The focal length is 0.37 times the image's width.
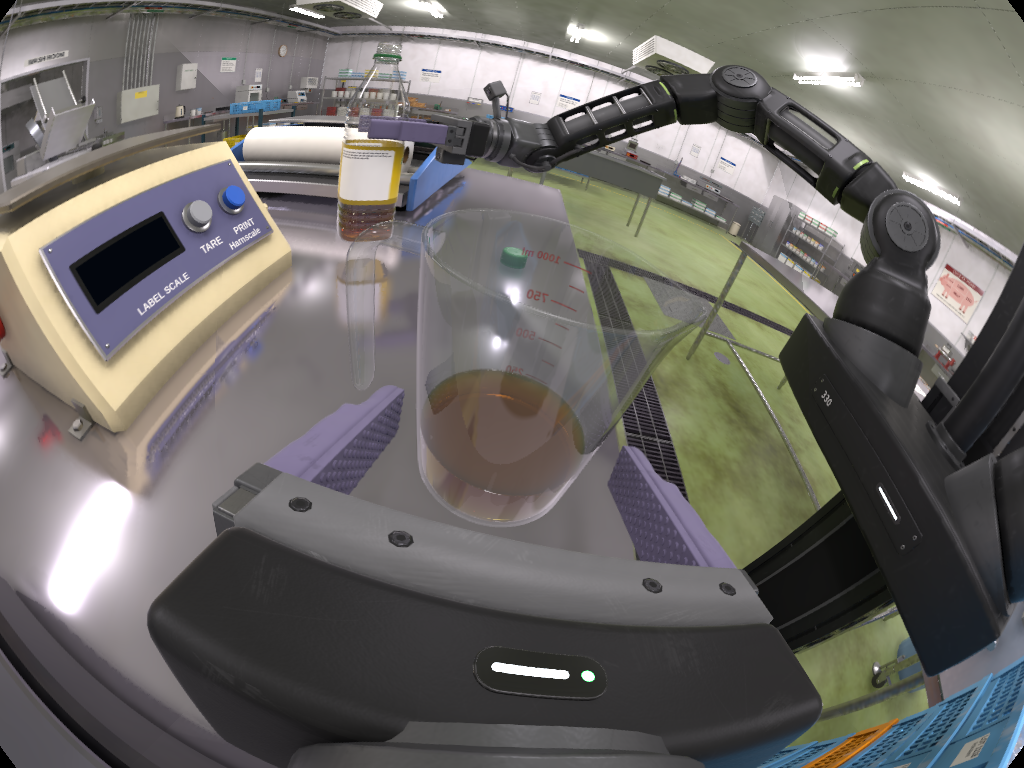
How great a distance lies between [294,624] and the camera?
37 mm

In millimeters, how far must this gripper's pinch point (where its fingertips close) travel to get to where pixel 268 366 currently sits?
210

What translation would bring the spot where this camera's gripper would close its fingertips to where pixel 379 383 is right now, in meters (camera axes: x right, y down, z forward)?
(-0.100, -0.028, 0.092)

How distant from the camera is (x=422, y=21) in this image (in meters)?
5.50

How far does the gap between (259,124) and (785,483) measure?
14.061 feet

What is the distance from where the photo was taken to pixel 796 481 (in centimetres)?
153.4

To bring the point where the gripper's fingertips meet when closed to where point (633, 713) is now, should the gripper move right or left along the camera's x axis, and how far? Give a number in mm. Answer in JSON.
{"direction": "right", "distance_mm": 17}

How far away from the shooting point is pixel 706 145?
746.3 centimetres

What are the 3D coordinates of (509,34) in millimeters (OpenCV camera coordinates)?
(-56, -7827, 5904)

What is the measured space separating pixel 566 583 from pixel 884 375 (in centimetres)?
45.7

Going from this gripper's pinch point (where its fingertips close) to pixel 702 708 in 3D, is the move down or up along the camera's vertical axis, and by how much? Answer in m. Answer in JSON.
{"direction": "down", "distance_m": 0.020}

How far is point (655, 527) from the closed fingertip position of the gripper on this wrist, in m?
0.08

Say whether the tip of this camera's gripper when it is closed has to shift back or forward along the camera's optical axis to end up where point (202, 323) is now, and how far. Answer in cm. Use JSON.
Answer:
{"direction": "forward", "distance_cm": 6.3}

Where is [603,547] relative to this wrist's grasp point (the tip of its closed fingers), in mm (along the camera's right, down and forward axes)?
(58, 74, 31)

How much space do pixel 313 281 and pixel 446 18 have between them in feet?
29.40

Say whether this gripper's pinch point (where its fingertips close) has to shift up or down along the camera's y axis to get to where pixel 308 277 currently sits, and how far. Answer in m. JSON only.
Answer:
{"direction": "up", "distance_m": 0.146}

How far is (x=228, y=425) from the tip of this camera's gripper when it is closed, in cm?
19.5

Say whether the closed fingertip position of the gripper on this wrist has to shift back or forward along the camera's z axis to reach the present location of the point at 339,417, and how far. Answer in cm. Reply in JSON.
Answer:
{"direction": "back", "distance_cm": 5.8}

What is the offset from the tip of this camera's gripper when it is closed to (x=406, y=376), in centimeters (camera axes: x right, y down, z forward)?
(-8.2, -3.4, 10.5)

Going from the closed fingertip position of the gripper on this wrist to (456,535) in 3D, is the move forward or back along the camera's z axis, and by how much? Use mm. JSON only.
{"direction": "back", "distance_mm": 115}
